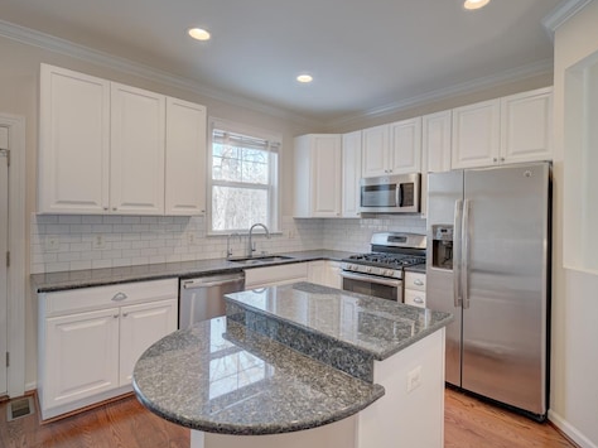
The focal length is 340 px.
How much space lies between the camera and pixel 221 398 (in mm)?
1028

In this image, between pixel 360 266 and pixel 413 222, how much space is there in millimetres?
841

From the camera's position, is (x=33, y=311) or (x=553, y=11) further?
(x=33, y=311)

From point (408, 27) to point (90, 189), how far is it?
2.64 metres

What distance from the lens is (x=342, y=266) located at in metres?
3.71

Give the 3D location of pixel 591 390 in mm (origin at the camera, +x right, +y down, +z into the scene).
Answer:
(1757, 999, 1980)

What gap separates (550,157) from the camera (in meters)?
2.50

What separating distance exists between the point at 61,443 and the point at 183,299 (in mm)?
1104

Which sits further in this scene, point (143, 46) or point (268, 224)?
point (268, 224)

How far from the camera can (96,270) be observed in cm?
287

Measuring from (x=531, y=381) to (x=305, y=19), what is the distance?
2.95 meters

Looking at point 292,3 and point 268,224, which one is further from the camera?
point 268,224

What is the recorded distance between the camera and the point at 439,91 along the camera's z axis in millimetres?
3498

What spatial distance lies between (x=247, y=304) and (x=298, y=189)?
9.35 ft

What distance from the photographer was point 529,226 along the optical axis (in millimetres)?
2294

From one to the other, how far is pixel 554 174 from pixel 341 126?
112 inches

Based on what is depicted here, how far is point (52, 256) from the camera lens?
2748mm

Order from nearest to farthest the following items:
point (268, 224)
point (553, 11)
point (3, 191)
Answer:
point (553, 11) → point (3, 191) → point (268, 224)

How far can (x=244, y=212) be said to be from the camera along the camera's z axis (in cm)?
405

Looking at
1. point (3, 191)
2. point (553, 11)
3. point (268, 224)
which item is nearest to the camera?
point (553, 11)

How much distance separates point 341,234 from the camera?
15.2ft

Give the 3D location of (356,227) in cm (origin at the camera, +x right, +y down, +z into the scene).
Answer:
(76, 5, 441)

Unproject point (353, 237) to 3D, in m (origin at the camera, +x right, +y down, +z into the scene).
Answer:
(0.73, 0.18, 4.44)
